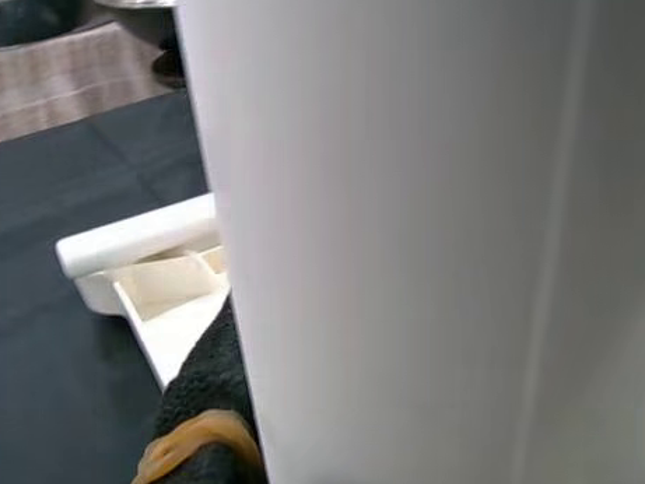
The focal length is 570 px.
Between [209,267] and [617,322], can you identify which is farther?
[209,267]

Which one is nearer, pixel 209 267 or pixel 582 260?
pixel 582 260

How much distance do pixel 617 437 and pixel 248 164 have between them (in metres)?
0.049

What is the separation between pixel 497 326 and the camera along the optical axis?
5.1cm

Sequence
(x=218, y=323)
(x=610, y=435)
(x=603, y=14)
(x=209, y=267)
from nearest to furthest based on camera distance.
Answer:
(x=603, y=14)
(x=610, y=435)
(x=218, y=323)
(x=209, y=267)

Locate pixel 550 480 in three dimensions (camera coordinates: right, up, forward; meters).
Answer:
(0.025, -0.026, 0.062)

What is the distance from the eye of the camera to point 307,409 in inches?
2.50

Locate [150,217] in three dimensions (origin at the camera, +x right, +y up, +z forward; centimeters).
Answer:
(-10.3, 1.5, 34.7)

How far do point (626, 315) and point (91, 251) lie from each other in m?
0.320

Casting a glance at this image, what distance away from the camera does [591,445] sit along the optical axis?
6.0 centimetres

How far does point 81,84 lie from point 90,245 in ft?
2.468

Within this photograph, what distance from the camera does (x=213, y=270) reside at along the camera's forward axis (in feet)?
1.153

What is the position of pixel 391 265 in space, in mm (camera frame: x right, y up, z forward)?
(6, -2, 50)

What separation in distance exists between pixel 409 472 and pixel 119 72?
1049 millimetres

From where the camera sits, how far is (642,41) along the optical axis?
3.8 cm

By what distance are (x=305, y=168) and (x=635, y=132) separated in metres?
0.027

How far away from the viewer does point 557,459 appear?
61 mm

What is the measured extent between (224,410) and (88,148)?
57.3 centimetres

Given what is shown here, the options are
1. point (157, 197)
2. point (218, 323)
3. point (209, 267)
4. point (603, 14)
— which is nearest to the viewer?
point (603, 14)

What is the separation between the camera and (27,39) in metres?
0.928

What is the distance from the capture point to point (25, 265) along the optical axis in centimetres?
43.9

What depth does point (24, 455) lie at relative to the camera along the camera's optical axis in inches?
12.15

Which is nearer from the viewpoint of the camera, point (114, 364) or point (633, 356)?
point (633, 356)
